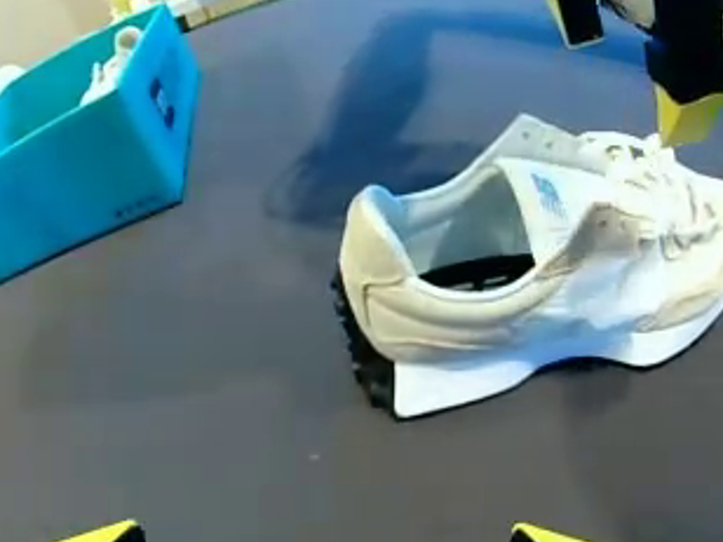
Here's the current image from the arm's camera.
The distance of the sneaker at pixel 557,263 from the surface at 585,266 is about 0.6 in.
In terms of distance to the camera, between the sneaker at pixel 557,263 and the surface at 536,353 the larger belongs to the surface at 536,353.
The camera sees the surface at 426,268 at a depth of 11.4 in.
When the surface at 402,19 and the surface at 19,59 are compared by distance to the camera, the closer is the surface at 402,19.
The depth at the surface at 8,109 is 24.0 in.
The Euclidean distance from the surface at 536,353 to the surface at 19,59 measures 108.4 in.
